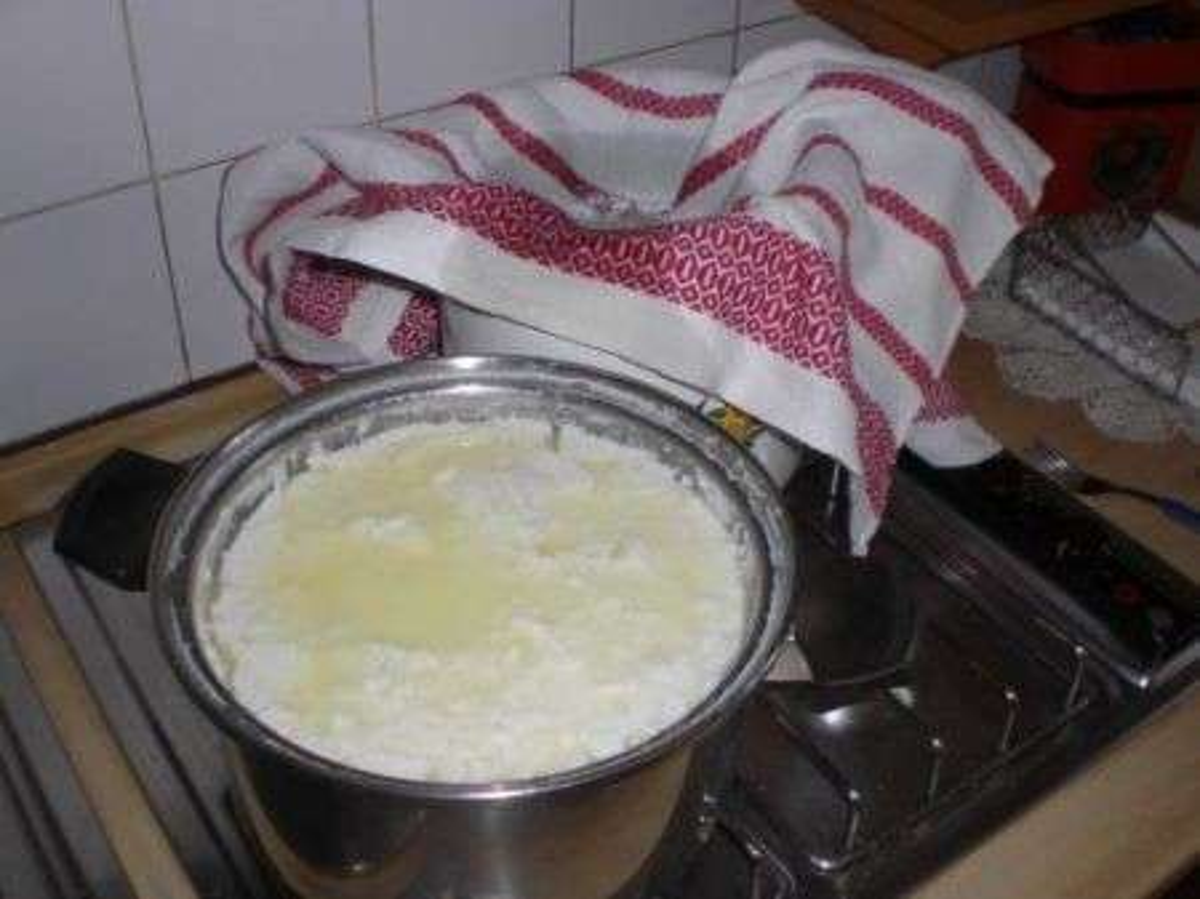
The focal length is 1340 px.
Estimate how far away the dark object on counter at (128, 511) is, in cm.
69.2
